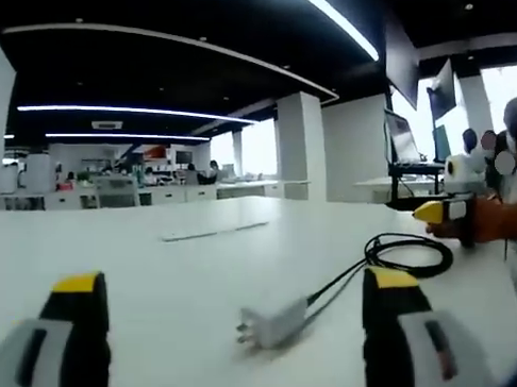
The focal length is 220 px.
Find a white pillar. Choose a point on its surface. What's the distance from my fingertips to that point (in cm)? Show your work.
Where the fingertips would meet: at (227, 256), depth ≈ 12.4 cm
White pillar: at (299, 113), depth ≈ 451.9 cm
Forward = object depth - fingertip depth = 451.9 - 12.4 = 439.5 cm
Right of the fingertips ≈ 144.1 cm
Down from the fingertips ≈ -126.0 cm
Distance = √(forward² + right² + down²) = √(439.5² + 144.1² + (-126.0)²) = 479.4 cm
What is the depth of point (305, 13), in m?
2.223
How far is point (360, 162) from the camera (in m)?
4.568
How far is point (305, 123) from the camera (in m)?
4.443
